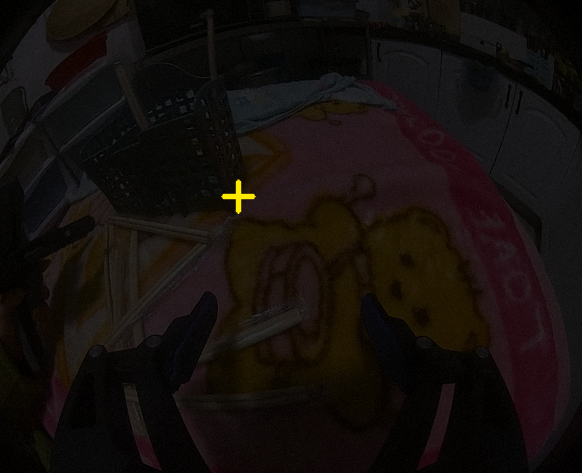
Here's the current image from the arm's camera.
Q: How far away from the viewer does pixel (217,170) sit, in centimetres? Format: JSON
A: {"value_cm": 17.8}
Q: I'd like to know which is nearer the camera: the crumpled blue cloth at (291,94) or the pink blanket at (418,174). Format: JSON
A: {"value": "pink blanket"}
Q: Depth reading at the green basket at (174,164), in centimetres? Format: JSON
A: {"value_cm": 17.2}
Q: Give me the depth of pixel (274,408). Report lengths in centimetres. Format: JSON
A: {"value_cm": 10.8}
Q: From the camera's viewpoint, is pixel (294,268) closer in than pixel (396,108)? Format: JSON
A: {"value": true}
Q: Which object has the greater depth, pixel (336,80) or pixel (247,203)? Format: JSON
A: {"value": "pixel (336,80)"}
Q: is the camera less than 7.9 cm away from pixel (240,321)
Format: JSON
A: {"value": false}
